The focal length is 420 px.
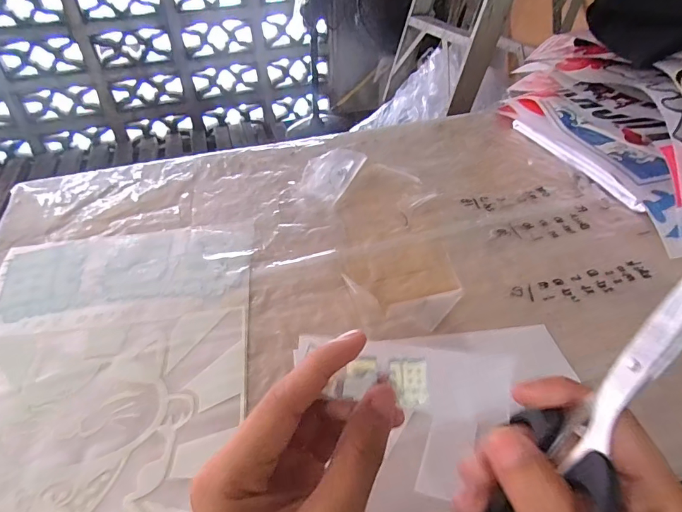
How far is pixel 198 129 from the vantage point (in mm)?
2484

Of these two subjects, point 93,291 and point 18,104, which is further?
point 18,104

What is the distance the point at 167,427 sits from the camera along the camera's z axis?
1.048ft

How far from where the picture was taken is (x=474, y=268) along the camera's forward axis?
44.1cm

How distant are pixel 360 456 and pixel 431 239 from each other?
1.075 ft

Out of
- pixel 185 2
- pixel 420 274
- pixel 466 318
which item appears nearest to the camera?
pixel 466 318

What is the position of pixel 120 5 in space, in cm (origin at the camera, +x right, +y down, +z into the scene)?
(-107.1, -121.5, 205.1)

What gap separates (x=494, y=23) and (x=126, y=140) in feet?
6.706

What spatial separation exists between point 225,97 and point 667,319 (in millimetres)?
2604

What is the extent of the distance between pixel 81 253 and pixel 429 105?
43.35 inches

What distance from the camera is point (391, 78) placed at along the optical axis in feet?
5.492

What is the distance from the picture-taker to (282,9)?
2.214 m

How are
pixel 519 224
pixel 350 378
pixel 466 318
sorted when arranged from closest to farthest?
pixel 350 378
pixel 466 318
pixel 519 224

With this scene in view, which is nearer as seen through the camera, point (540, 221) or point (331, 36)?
point (540, 221)

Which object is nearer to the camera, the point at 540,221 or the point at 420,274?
the point at 420,274

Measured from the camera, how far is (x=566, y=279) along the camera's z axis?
1.404ft

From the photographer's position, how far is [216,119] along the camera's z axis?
252.3 centimetres

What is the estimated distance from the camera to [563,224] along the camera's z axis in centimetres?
48.9

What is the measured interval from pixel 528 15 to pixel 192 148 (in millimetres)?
1748

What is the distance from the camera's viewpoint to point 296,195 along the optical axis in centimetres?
54.0

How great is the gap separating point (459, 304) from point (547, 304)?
0.087m

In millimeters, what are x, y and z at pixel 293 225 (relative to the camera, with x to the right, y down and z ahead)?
(-55, -35, 497)

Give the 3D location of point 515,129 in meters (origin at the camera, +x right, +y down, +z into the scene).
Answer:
(0.276, -0.199, 0.668)
